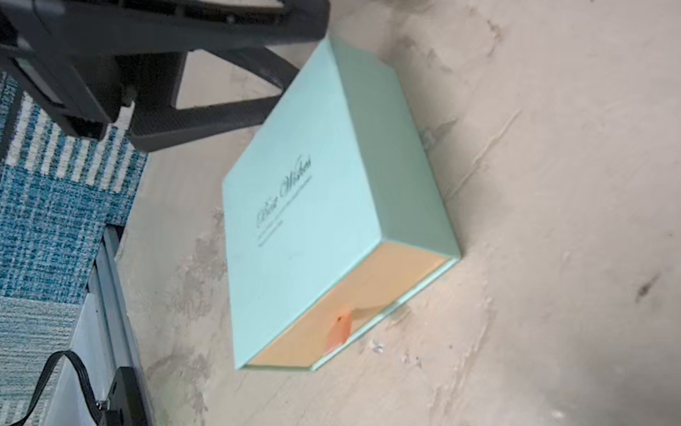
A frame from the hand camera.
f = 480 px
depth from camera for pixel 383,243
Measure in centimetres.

Close to 14.1 centimetres.

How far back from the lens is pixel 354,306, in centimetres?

16.8 centimetres, roughly.

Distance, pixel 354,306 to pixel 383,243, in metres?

0.037 metres or so.

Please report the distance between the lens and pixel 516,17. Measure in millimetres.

Depth: 160 millimetres.

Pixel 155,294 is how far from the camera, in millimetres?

The depth is 404 millimetres.

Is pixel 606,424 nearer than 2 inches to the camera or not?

no

